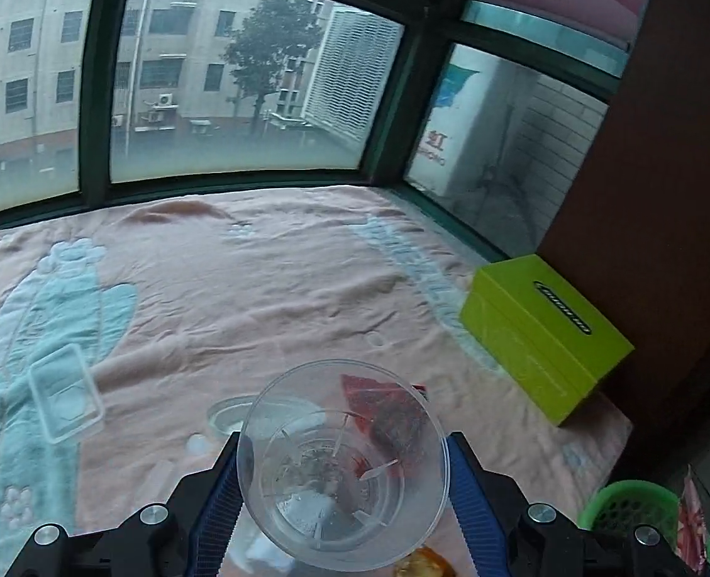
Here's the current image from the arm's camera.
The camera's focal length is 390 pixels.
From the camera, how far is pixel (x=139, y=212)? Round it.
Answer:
52 cm
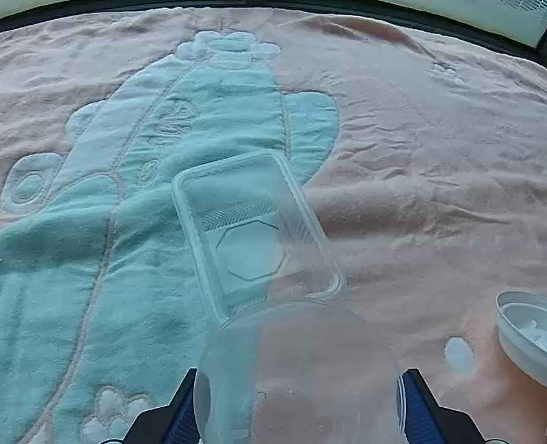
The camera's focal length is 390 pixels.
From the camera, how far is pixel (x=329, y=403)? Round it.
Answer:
15 cm
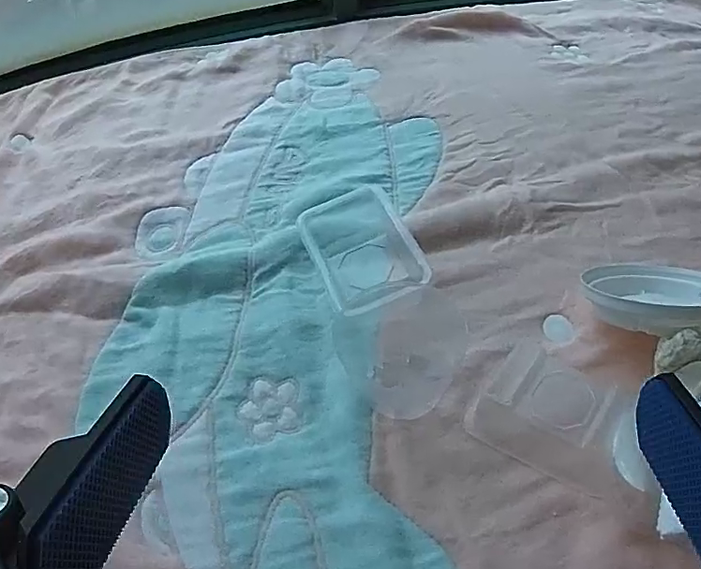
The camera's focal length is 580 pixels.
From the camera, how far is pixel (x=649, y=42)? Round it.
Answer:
55 cm
